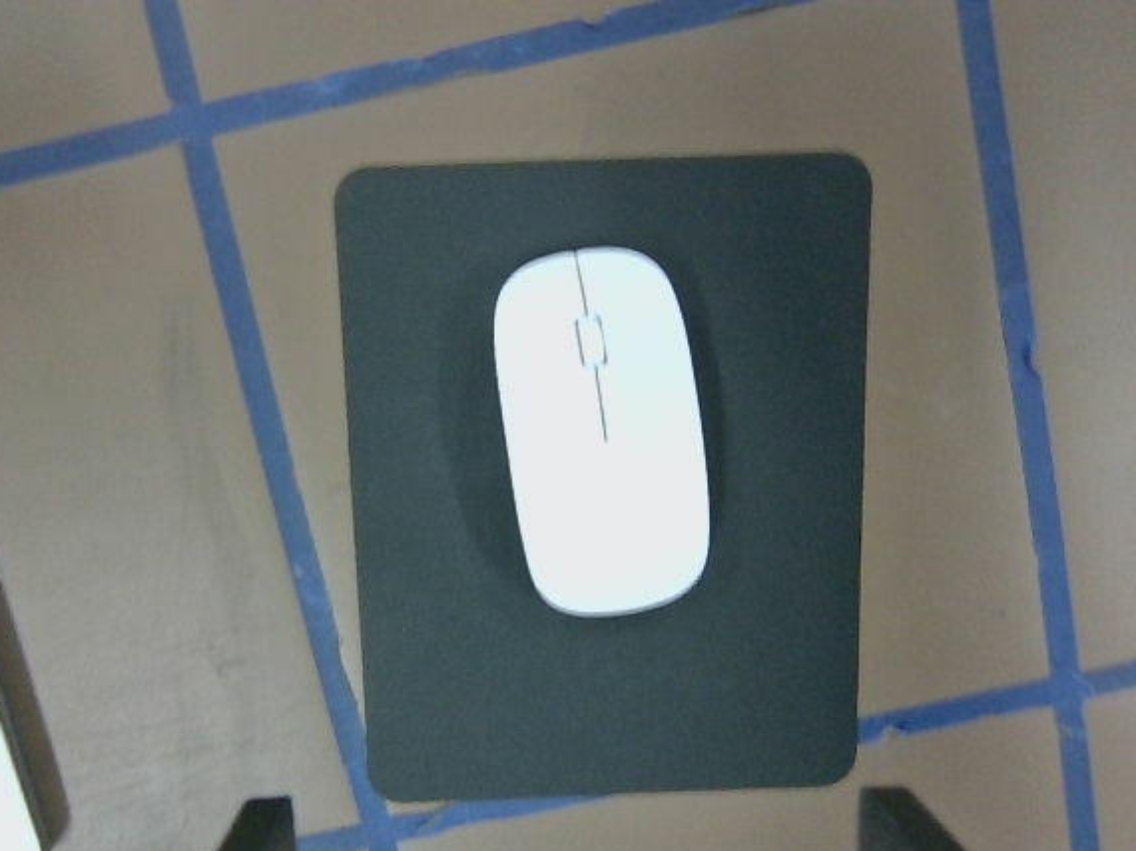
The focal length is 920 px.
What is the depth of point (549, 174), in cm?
28.1
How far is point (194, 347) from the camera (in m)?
0.288
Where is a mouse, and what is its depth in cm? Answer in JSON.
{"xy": [592, 363], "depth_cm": 26.8}
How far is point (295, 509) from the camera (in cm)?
29.6
